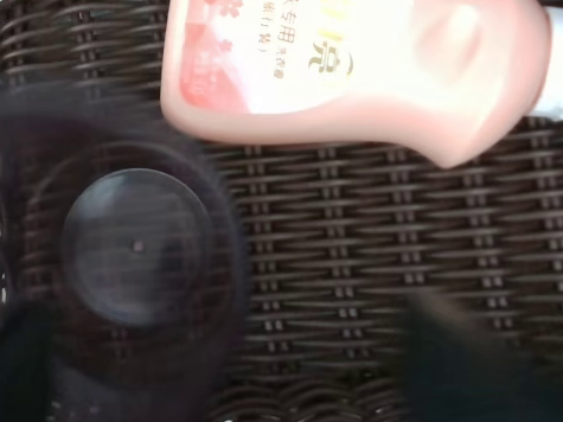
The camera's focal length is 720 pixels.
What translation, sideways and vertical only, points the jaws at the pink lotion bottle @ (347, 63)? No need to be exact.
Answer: 30mm right, then 26mm up
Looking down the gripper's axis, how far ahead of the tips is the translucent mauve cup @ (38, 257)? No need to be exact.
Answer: ~81mm
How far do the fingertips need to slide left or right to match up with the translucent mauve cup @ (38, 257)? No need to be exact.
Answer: 54mm left
